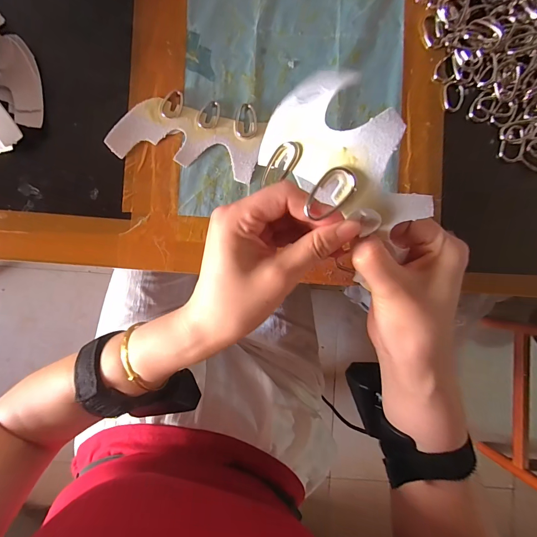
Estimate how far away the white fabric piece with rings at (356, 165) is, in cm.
19.0
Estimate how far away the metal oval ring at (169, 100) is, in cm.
28.7
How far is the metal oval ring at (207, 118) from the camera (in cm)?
28.8
